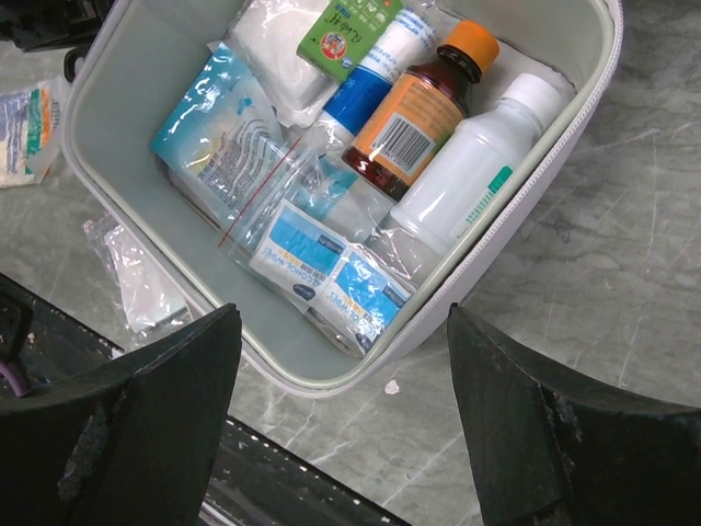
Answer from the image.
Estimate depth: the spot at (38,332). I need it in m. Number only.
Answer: 0.386
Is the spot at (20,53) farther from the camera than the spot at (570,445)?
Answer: Yes
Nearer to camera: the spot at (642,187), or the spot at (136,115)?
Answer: spot at (642,187)
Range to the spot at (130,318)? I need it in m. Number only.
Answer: 0.337
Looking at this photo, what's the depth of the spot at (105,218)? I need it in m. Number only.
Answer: 0.358
